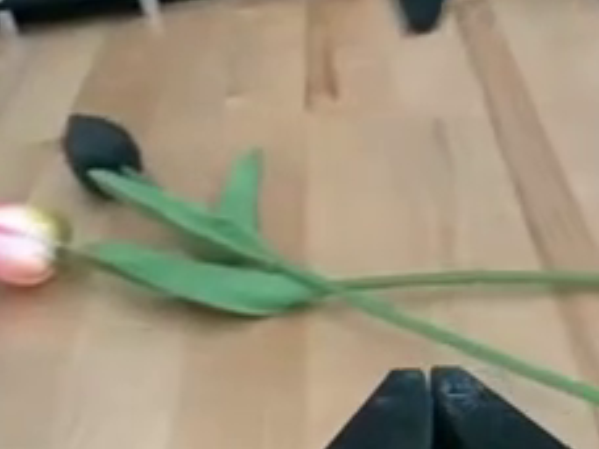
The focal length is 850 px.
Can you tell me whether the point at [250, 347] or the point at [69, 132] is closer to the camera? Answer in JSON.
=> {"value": "point at [250, 347]"}
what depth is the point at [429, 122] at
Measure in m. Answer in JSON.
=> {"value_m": 0.441}
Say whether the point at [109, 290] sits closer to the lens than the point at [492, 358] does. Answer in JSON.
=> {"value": false}
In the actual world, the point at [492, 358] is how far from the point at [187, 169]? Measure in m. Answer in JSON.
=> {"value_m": 0.202}
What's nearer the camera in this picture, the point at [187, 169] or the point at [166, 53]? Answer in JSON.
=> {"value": "point at [187, 169]"}
